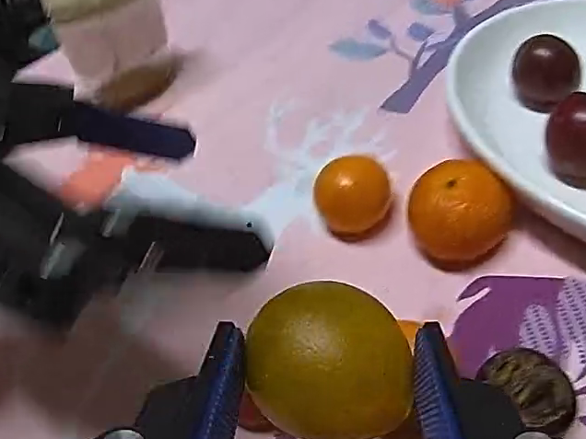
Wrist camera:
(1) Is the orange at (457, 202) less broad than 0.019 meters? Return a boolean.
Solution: False
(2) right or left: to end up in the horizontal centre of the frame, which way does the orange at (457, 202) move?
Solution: Left.
